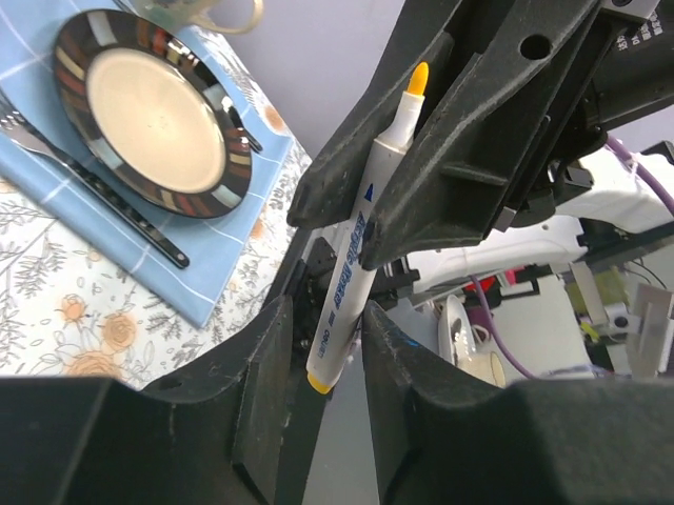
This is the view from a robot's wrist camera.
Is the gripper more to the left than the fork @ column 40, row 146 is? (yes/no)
No

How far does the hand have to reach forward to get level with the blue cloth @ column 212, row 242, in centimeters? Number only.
20.6

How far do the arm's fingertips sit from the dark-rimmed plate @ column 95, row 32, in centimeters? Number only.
38.4

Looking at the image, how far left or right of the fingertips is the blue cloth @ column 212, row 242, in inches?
4.8 left

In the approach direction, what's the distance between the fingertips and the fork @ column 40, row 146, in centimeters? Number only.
18.6

